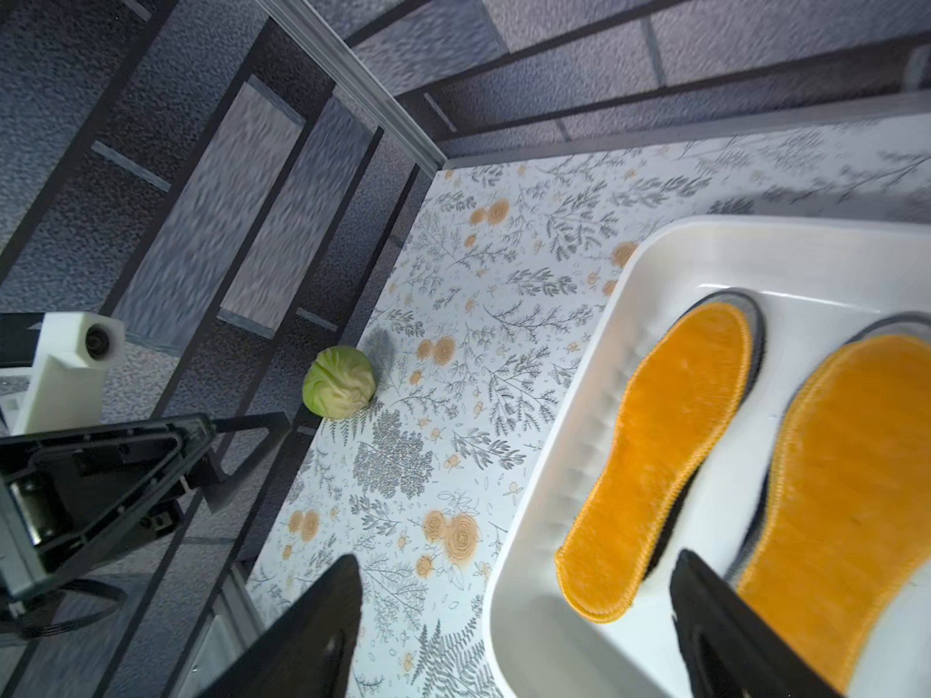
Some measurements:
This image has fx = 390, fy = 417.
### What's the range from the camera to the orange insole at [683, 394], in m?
About 0.293 meters.

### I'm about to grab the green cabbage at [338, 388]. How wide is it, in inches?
I'd estimate 3.4 inches.

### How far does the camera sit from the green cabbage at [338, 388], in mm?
Around 520 millimeters.

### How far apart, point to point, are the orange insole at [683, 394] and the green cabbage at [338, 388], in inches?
About 16.7 inches.

